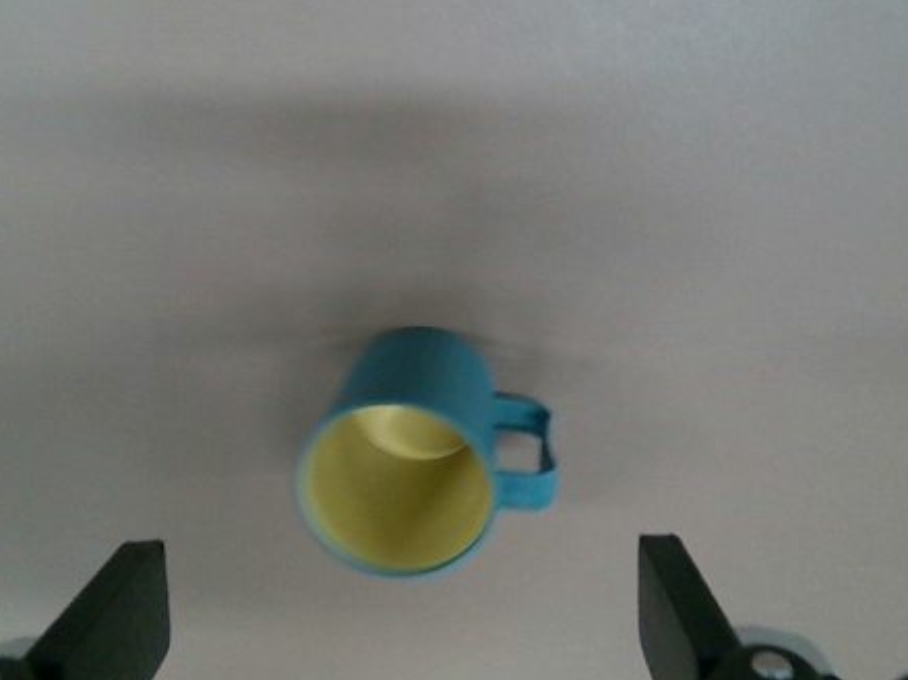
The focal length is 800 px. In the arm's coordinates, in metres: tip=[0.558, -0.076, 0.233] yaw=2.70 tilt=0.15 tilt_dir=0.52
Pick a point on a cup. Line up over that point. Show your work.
Cup: pixel (402, 488)
Going straight down, the gripper lands at: (472, 265)
Gap right in the image ≈ -0.033 m
Gap up in the image ≈ -0.110 m
Image right, in the arm's axes = (cos(yaw), sin(yaw)) = (cos(2.70), sin(2.70)) = (-0.904, 0.427)
Image up, in the arm's axes = (-sin(yaw), cos(yaw)) = (-0.427, -0.904)
Move = gap right × image right + gap up × image up = -0.033 × (-0.904, 0.427) + (-0.110) × (-0.427, -0.904) = (0.077, 0.085) m
New position = tip + move = (0.558, -0.076) + (0.077, 0.085) = (0.635, 0.009) m
Length of the move = √(0.077² + 0.085²) = 0.115 m
Lined up to begin with (within 0.02 m)? 0.115 ≥ 0.02, so no
